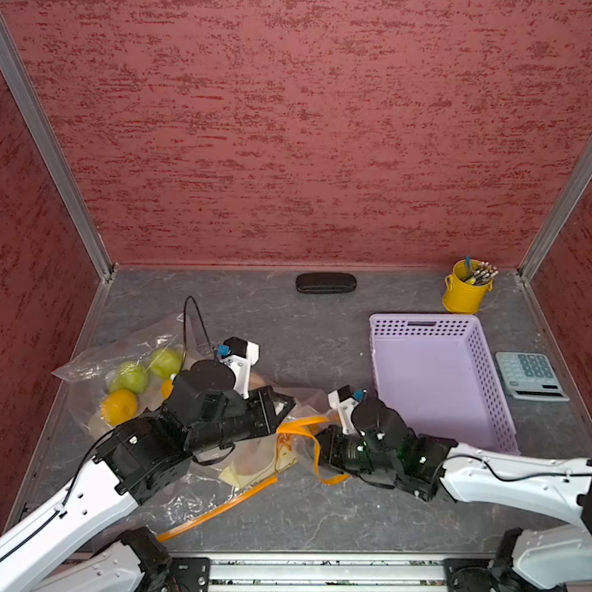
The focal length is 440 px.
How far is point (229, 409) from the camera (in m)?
0.594
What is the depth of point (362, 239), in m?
1.183
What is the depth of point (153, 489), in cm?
49.5
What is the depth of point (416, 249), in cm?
120.6
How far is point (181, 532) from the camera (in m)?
0.797
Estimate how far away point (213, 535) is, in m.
0.806
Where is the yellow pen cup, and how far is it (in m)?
(464, 290), 1.075 m
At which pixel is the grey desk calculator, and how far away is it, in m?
(527, 376), 1.001 m
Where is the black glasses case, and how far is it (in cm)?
(313, 281), 118.1 cm
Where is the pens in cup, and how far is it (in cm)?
(477, 272), 99.7 cm
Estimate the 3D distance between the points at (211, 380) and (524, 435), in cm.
73.6
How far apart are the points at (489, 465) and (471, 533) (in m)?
0.345
